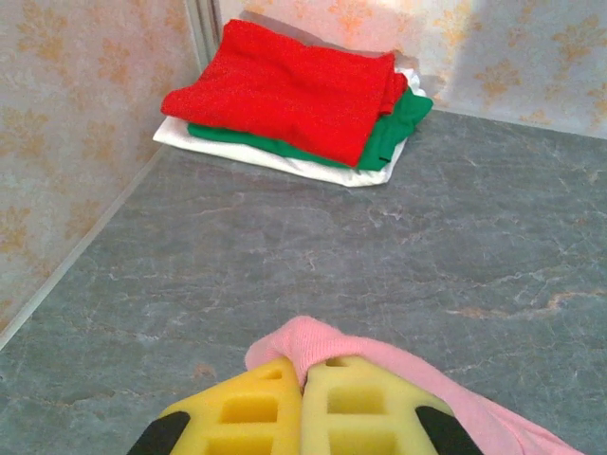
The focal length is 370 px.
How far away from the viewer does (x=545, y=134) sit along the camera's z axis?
489 mm

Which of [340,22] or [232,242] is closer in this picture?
[232,242]

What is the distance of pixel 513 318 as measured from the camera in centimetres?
32.7

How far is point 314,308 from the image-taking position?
0.335m

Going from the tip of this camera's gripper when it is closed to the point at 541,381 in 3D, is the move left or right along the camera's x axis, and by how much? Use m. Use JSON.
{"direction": "right", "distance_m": 0.191}

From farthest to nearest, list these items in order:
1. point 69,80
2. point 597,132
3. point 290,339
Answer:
point 597,132
point 69,80
point 290,339

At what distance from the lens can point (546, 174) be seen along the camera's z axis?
1.444 feet

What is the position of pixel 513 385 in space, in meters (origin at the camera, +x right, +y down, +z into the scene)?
(0.169, 0.124, 0.291)

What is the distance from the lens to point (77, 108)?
1.301ft

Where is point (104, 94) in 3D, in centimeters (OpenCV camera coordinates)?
(-22.4, -15.5, 42.8)

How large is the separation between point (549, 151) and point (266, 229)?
0.373 metres

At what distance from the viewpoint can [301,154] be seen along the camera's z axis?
431 mm

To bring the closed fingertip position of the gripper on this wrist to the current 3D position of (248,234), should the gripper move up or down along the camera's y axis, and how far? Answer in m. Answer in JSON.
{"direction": "up", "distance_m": 0.028}

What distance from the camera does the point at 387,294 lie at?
1.126 ft

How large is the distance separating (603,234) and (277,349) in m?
0.434

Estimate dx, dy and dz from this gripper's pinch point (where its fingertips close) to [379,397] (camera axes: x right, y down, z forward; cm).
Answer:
(1.4, -0.3, -2.4)

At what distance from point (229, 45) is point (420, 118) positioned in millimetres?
281

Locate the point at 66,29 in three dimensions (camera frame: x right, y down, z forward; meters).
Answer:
(-0.228, -0.195, 0.363)

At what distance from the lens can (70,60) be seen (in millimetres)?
375

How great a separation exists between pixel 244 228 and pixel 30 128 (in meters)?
0.223

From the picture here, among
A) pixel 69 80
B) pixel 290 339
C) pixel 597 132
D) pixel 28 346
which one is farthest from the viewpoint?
pixel 597 132

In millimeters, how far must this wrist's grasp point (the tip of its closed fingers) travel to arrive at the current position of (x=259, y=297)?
254

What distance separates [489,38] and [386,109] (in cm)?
17.9

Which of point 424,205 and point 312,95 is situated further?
point 312,95

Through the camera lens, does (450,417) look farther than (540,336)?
No

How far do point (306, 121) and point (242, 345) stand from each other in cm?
24.6

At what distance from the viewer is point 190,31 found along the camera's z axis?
1.822 feet
